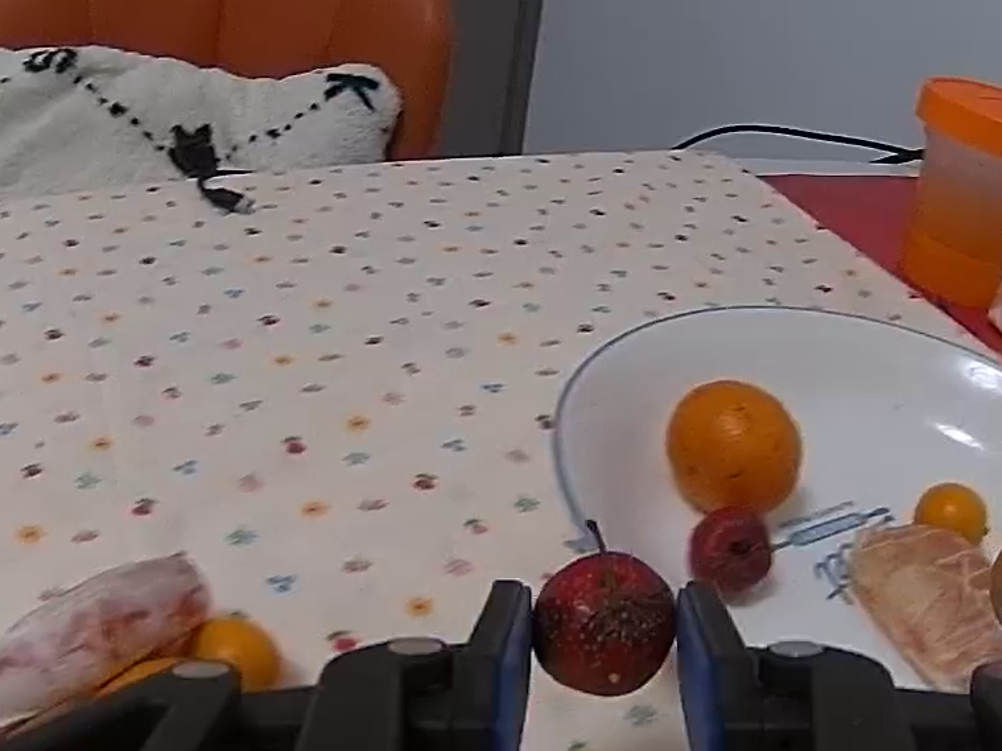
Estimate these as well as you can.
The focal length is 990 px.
### Between saying the dark red fruit located at x=733, y=548 is on the photo's right and saying it is on the photo's left, which is accurate, the second or the first?
the first

### Suppose a robot must pull the dark red fruit located at x=733, y=548, not push it, so it lines up with the image centre. Which side of the dark red fruit located at x=733, y=548 should the gripper hold, right or left?
left

